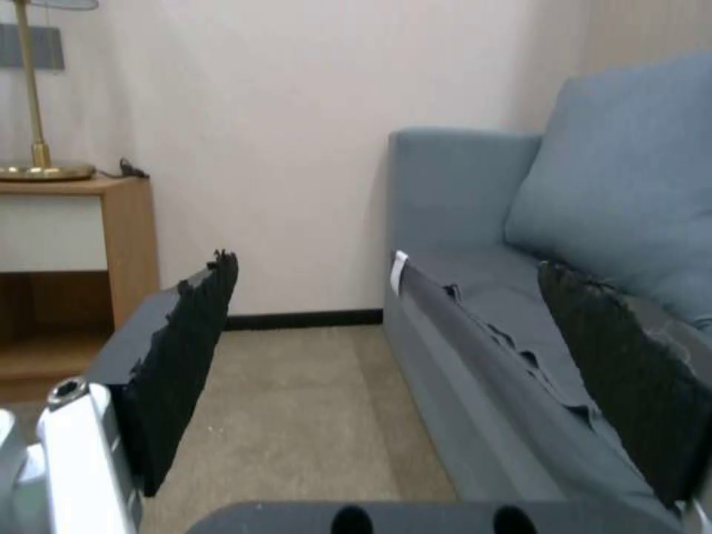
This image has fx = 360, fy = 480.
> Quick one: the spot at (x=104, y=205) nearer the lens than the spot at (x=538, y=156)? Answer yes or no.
Yes.
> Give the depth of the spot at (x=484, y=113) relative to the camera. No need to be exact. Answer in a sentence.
The spot at (x=484, y=113) sits 139 cm from the camera.
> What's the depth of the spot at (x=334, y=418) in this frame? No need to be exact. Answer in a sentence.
The spot at (x=334, y=418) is at a depth of 96 cm.
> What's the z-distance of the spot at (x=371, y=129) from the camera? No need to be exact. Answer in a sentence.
The z-distance from the camera to the spot at (x=371, y=129) is 132 cm.
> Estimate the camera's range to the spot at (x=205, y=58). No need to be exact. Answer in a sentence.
The spot at (x=205, y=58) appears at a camera distance of 119 cm.
